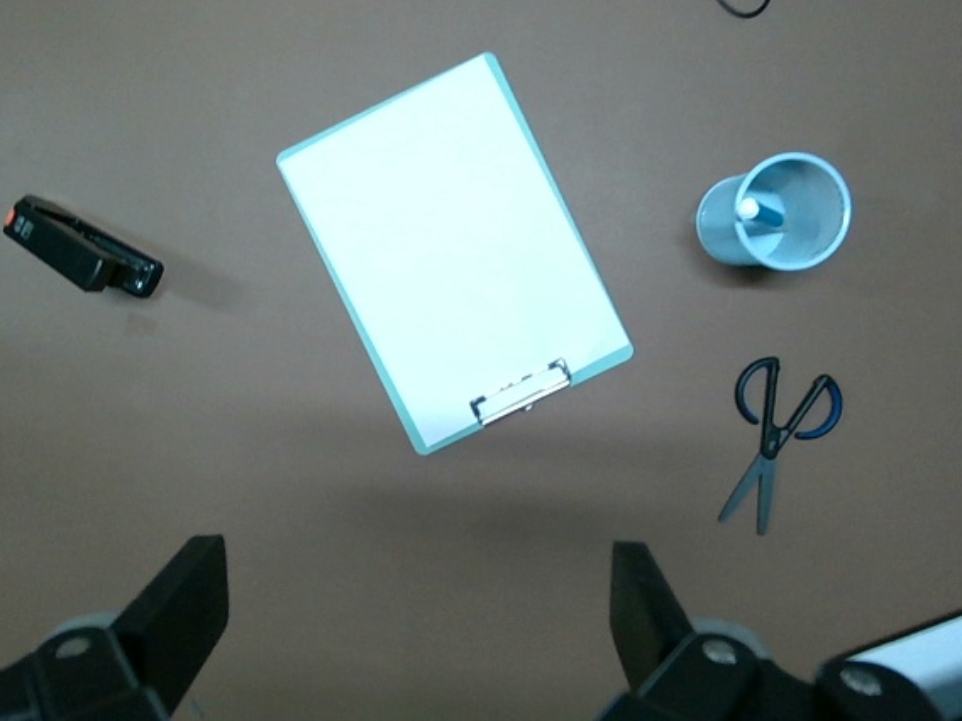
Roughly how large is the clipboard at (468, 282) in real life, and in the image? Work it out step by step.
Physical span ≈ 30.7 cm
Opposite edges: (382, 103), (529, 407)
Span in pixels = √((529 − 382)² + (407 − 103)²) = 338 px
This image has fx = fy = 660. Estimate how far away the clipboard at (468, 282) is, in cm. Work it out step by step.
Depth = focal length × physical span ÷ span in pixels = 660 × 30.7 ÷ 338 = 59.9 cm
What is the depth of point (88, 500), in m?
0.62
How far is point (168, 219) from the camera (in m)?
0.61
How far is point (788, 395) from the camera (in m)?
0.60
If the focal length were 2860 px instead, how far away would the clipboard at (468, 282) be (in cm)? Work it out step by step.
Depth = focal length × physical span ÷ span in pixels = 2860 × 30.7 ÷ 338 = 259.8 cm
